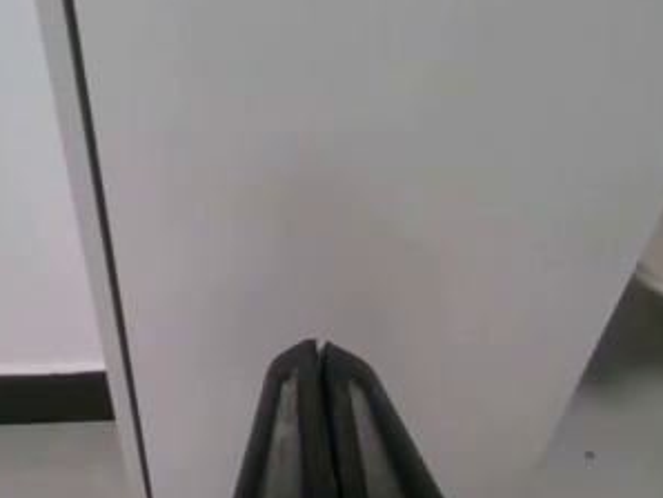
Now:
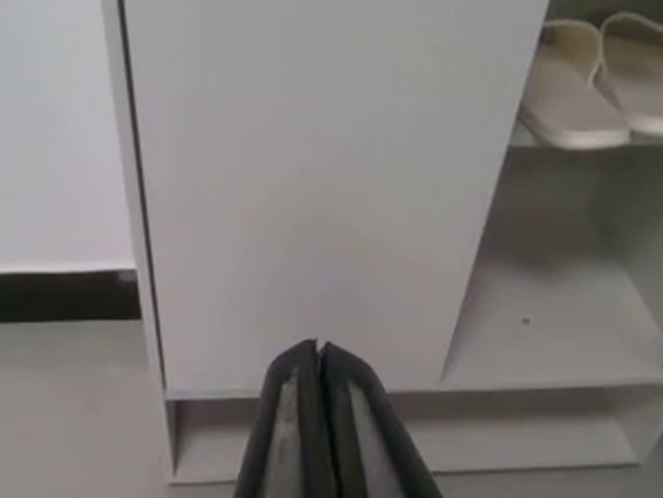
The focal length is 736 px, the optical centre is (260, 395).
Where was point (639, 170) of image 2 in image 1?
out of view
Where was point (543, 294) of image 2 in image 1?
[607, 417]
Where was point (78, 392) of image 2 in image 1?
out of view
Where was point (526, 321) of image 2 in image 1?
[589, 454]
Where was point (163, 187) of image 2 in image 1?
[148, 371]
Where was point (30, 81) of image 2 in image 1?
out of view
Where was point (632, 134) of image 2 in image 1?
out of view
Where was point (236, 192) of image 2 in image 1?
[246, 373]
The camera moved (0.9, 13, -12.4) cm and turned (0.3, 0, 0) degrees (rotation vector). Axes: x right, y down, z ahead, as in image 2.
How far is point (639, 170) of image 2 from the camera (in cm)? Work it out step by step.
Same point in image 1: out of view, so can't triangulate
Depth by eye ≈ 76.8 cm
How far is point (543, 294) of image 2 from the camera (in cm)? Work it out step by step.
Same point in image 1: (607, 417)
Lens distortion: small
With the camera's turn undone = (607, 417) rotated by (-0.3, 0, 0) degrees = (607, 421)
Shift in y = 421 − 294 = 127 px
Pixels from centre = 421 − 395 = 26 px
Depth = (focal length × move down − pixels from centre × move ahead) / shift = (736 × 13 − 26 × (-12.4)) / 127 = (9568 − (-322.4)) / 127 = 9890.4 / 127 = 77.9 cm
